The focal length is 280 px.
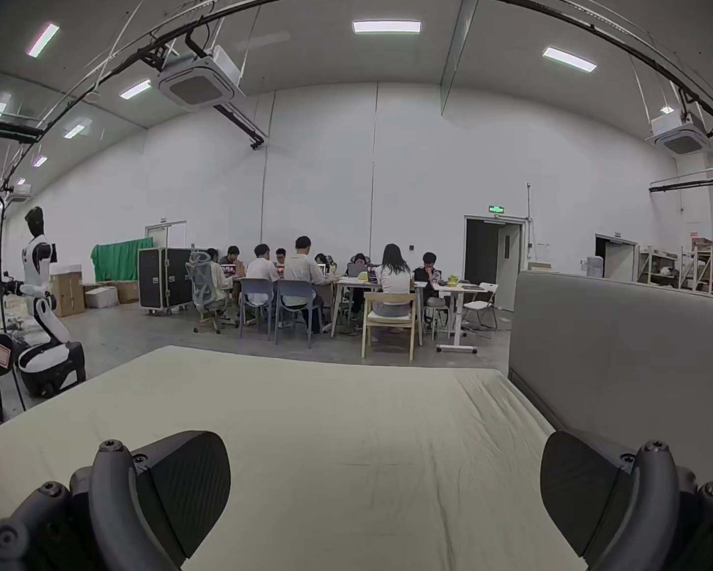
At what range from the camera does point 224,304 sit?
386.8 centimetres

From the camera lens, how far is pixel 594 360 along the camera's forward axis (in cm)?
55.2

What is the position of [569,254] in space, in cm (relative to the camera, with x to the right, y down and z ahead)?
(516.2, -84.4, 549.0)

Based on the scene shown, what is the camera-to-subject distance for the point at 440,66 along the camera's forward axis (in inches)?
189.90

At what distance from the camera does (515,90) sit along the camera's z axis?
5.030m

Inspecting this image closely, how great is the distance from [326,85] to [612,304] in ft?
24.528

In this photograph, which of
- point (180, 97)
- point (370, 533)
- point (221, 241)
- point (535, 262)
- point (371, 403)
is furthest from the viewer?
point (221, 241)

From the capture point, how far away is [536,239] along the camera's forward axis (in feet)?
18.282

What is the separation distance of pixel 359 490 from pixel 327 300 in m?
3.431

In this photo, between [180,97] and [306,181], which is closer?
[180,97]

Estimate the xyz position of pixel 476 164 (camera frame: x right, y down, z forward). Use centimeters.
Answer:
(265.8, -281.1, 559.9)

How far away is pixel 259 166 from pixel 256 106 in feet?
5.802

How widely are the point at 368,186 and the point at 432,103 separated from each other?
2.624 meters

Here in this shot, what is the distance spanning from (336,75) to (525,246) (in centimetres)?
602.7

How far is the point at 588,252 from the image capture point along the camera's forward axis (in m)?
5.407

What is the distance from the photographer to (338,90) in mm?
5817

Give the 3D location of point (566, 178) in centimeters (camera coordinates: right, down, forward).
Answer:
(512.2, -279.4, 530.3)

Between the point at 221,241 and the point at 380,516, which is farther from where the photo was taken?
the point at 221,241

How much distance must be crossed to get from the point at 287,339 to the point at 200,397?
8.782 ft

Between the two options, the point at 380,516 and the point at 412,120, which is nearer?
the point at 380,516

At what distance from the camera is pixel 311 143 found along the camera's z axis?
600.6 cm

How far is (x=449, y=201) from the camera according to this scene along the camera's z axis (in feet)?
18.903

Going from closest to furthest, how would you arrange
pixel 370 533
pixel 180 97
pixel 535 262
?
1. pixel 370 533
2. pixel 180 97
3. pixel 535 262
